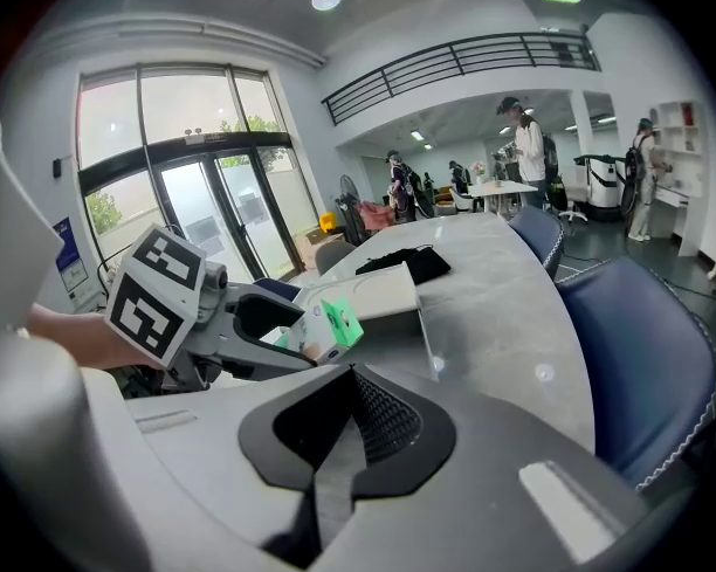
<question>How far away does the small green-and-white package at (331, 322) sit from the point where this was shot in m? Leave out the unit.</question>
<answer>0.19</answer>
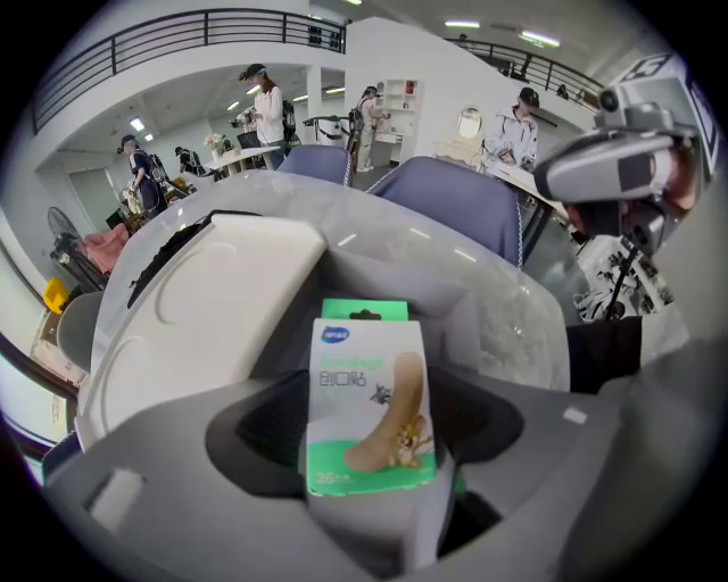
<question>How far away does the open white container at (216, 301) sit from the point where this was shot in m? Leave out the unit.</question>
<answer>0.09</answer>
